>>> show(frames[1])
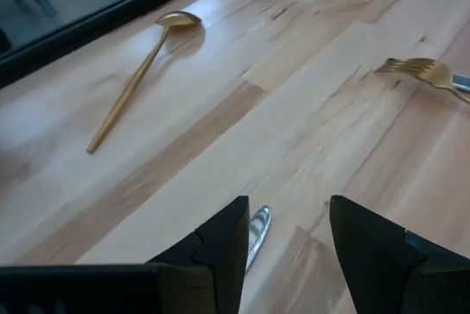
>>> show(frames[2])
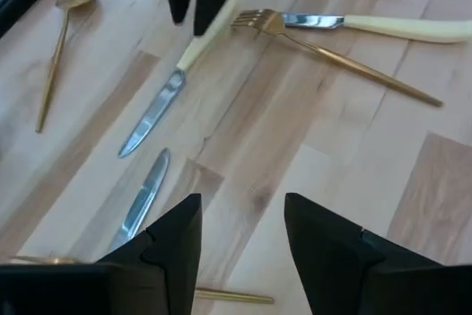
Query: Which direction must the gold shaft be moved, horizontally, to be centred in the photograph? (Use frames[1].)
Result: Right.
